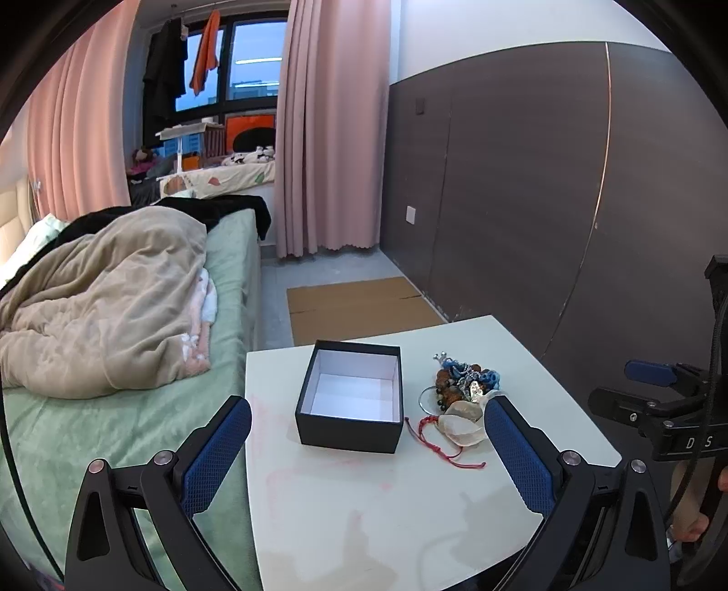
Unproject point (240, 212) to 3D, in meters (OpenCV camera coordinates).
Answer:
(-0.573, -0.474, 1.125)

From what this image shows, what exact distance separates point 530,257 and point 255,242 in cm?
101.4

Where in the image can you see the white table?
(364, 508)

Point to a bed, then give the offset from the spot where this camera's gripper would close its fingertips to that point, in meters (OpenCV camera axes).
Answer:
[136, 318], offset (-0.368, -0.032, 0.207)

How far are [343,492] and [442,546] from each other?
0.111 m

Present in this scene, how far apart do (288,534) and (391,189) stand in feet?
5.765

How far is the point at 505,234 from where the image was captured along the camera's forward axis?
0.831m

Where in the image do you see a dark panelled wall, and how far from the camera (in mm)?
(524, 205), 725 mm

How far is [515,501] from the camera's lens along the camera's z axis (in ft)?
0.706

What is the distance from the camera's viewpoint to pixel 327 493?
9.15 inches

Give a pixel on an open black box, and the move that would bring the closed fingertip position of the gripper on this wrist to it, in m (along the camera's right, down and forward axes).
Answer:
(351, 399), offset (-0.018, 0.068, 0.204)

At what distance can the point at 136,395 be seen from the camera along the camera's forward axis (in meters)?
0.288

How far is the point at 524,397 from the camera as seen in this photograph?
0.337 meters

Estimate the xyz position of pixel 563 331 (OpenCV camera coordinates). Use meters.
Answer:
(0.564, 0.043, 0.654)

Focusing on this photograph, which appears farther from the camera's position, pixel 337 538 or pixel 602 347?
pixel 602 347

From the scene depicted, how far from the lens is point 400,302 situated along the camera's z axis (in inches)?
54.35

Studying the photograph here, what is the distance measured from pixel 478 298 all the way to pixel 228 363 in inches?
36.32

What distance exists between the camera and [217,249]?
0.759 meters

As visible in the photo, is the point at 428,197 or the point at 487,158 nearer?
the point at 487,158

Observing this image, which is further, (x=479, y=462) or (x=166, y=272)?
(x=166, y=272)

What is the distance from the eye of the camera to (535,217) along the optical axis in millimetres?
692
